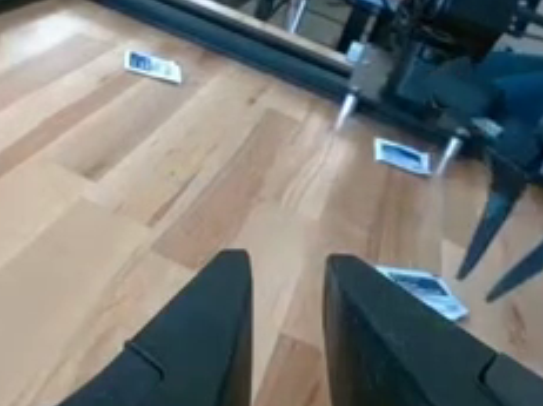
Q: Who is nearer to the camera, the spot at pixel [525, 132] or the spot at pixel [52, 329]? Answer in a sentence.
A: The spot at pixel [52, 329] is in front.
Q: What's the distance to the spot at pixel [386, 104] from the camera position? Tell me briefly.
A: 76.2 cm.
Q: What is the depth value of the spot at pixel [271, 188]? Answer in a sentence.
A: It's roughly 54.4 cm from the lens.
